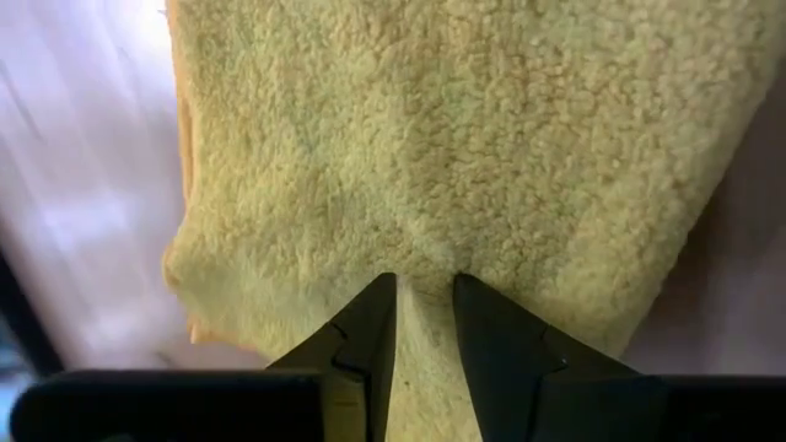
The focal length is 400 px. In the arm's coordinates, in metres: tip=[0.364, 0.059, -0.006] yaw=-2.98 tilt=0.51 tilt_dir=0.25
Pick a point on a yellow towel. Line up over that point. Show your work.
Yellow towel: at (423, 285)
Going straight down, the gripper lands at: (436, 290)
Error right in the picture ≈ -0.004 m
Error up in the picture ≈ 0.001 m
Picture right, in the arm's axes = (cos(yaw), sin(yaw)) = (cos(-2.98), sin(-2.98)) = (-0.987, -0.161)
Picture up, in the arm's axes = (-sin(yaw), cos(yaw)) = (0.161, -0.987)
Move = error right × picture right + error up × picture up = -0.004 × (-0.987, -0.161) + 0.001 × (0.161, -0.987) = (0.004, 0.000) m
Target = tip + move = (0.364, 0.059) + (0.004, 0.000) = (0.368, 0.059) m
Length of the move = √(0.004² + 0.000²) = 0.004 m
Lined up before the move (within 0.02 m)? 0.004 < 0.02, so yes
